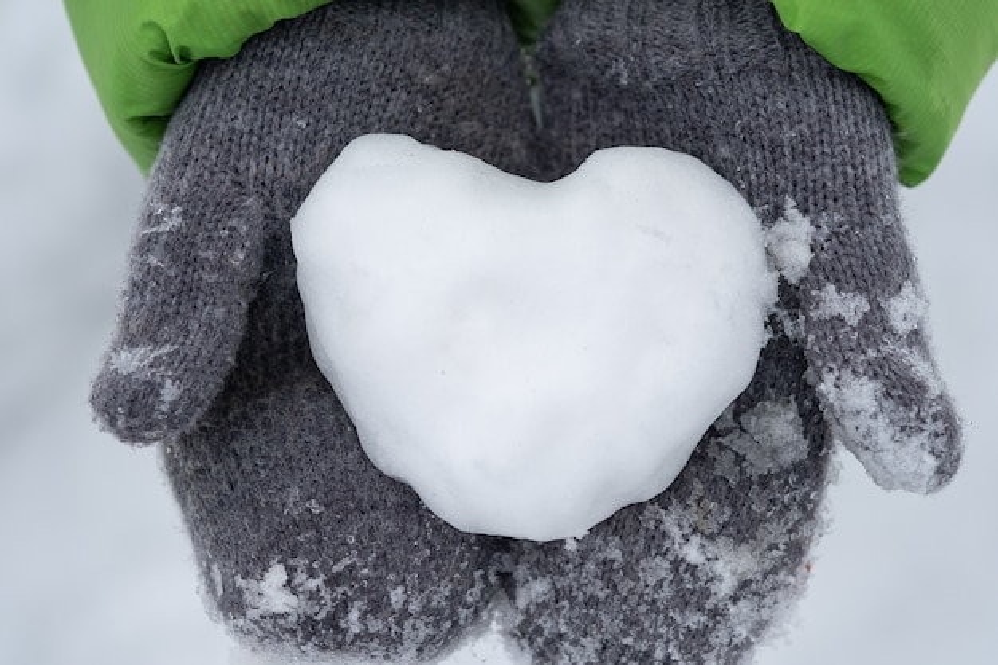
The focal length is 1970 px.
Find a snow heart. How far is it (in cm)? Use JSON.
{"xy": [531, 322], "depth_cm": 56.5}
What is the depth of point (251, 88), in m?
0.598
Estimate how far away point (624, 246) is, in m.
0.569
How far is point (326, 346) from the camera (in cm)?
58.2
